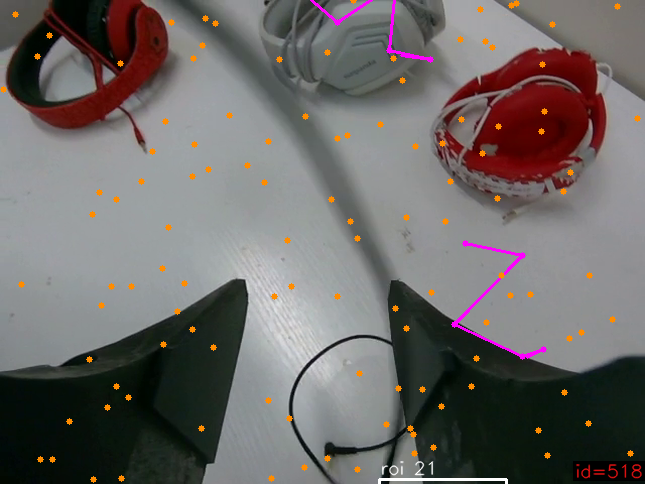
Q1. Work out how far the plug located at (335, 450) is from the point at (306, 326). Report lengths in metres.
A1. 0.095 m

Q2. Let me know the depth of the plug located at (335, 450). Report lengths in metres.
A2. 0.286 m

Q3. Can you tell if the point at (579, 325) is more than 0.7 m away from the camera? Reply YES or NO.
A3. NO

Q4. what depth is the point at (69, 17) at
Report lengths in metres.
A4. 0.437 m

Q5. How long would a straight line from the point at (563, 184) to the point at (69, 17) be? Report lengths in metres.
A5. 0.540 m

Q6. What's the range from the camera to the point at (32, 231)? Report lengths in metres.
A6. 0.395 m

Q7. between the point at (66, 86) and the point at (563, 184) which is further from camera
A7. the point at (66, 86)

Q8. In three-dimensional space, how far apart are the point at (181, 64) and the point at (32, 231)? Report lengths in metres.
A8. 0.262 m

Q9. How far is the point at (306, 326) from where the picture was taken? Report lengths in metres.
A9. 0.331 m

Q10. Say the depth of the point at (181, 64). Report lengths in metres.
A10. 0.497 m

